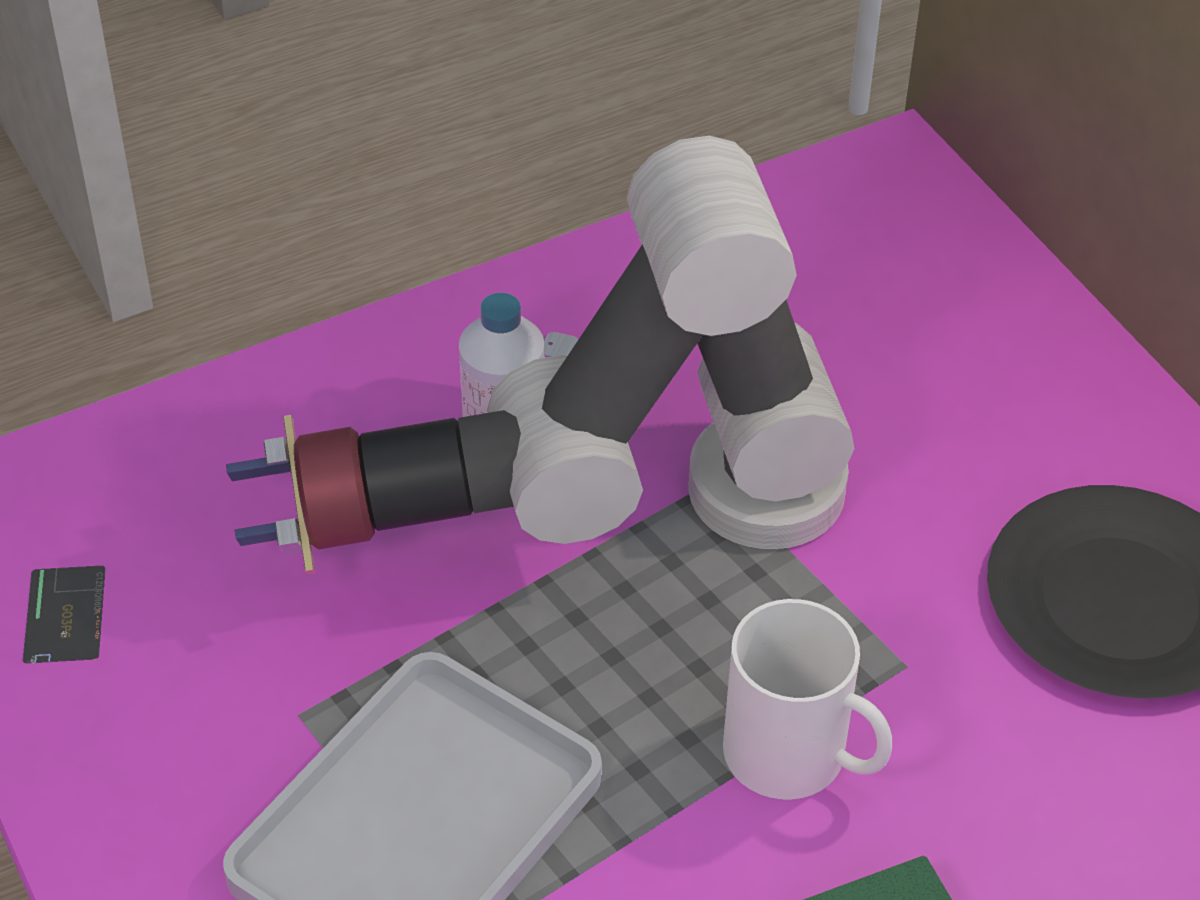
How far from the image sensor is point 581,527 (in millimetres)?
1651

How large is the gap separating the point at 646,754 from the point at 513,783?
0.095 metres

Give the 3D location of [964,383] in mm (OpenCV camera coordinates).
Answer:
(290, -53, 1863)

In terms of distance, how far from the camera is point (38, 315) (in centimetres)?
302.4

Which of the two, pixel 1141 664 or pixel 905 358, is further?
pixel 905 358

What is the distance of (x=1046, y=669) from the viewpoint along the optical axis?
5.497 ft

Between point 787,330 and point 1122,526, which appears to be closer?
point 787,330

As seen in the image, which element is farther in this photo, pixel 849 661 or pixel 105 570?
pixel 105 570

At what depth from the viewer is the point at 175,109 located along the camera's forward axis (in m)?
3.300

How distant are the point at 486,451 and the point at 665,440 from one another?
233 mm

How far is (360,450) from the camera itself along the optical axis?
1.630 m

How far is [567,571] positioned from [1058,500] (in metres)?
0.375

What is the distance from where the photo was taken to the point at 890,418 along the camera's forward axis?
6.025ft

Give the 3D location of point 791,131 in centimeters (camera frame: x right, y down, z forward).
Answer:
(26.9, -44.7, 328.5)

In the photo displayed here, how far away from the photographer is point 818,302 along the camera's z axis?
6.305 ft

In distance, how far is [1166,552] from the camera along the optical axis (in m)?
1.743

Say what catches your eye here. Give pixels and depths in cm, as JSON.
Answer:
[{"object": "plate", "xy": [1104, 589], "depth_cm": 172.0}, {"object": "card", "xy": [64, 614], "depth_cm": 169.7}]

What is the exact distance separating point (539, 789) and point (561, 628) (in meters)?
0.141
